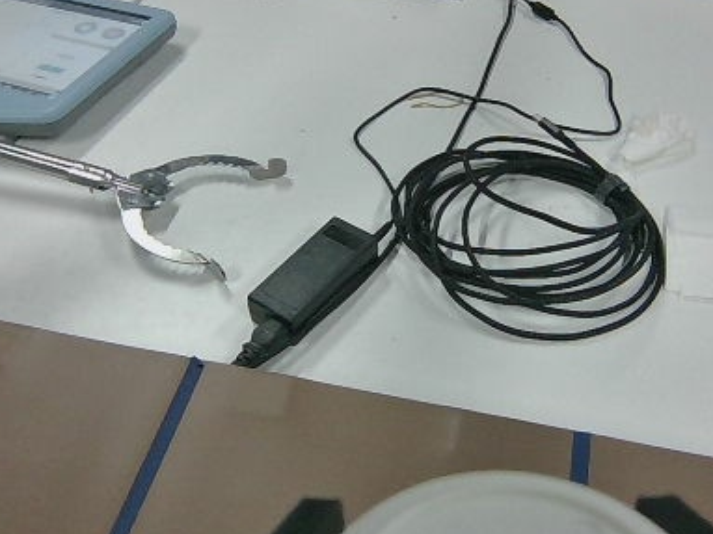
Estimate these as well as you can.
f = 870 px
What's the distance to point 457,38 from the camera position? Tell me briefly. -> It's 36.7 in away.
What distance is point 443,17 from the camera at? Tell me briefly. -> 37.9 in or so.
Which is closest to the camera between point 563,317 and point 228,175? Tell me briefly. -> That's point 563,317.
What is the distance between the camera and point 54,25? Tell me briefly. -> Estimated at 35.9 in.
